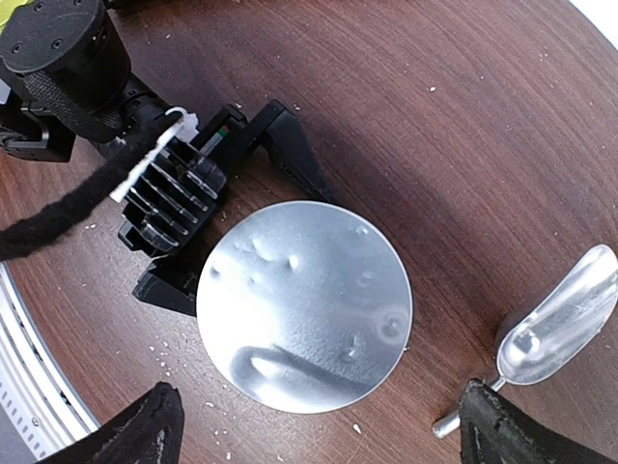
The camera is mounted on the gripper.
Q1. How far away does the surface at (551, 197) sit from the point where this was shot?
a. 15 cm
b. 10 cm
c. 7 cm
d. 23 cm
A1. d

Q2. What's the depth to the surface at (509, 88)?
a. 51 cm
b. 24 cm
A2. b

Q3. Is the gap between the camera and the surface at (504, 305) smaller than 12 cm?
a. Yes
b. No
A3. b

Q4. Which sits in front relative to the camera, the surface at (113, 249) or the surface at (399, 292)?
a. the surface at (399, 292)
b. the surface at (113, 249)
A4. a

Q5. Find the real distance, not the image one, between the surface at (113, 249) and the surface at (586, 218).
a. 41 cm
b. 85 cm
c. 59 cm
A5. a

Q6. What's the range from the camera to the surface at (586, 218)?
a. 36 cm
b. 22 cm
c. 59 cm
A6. b

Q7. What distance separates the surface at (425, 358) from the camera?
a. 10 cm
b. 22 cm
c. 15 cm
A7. b

